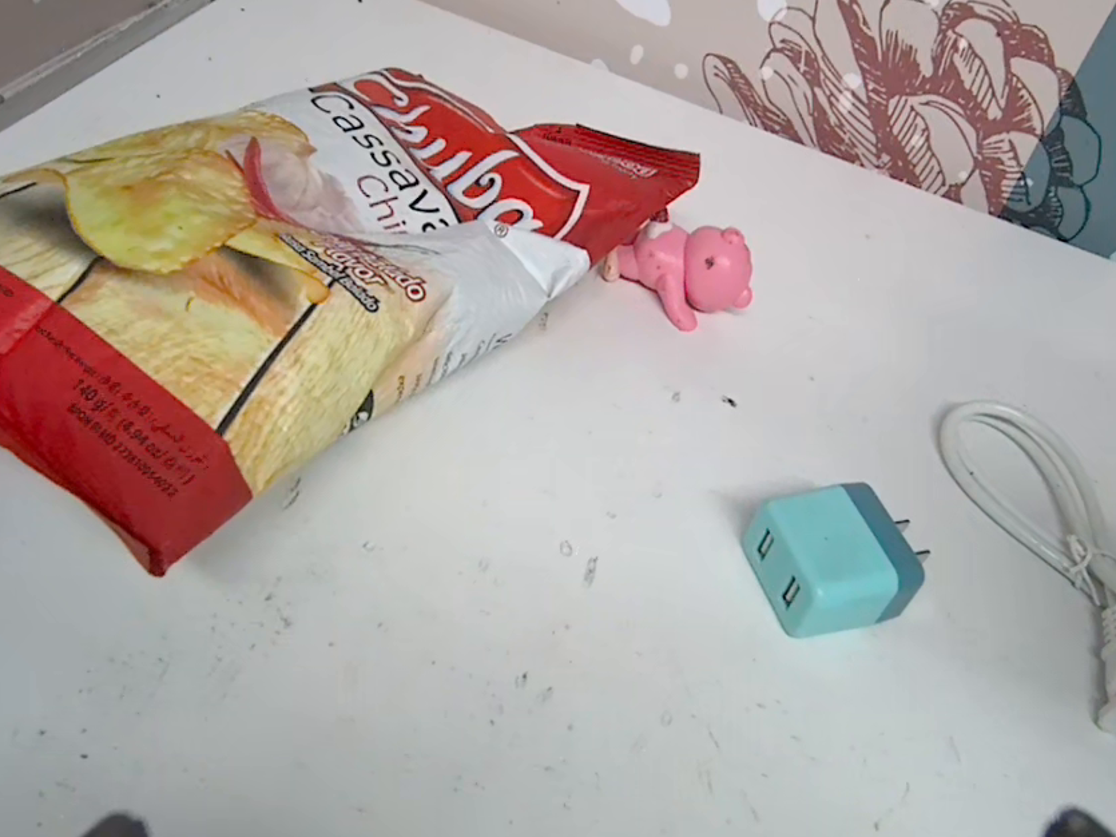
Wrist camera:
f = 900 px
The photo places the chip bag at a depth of 0.256 m.
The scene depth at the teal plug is 0.292 m.
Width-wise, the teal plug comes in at 0.051 m.
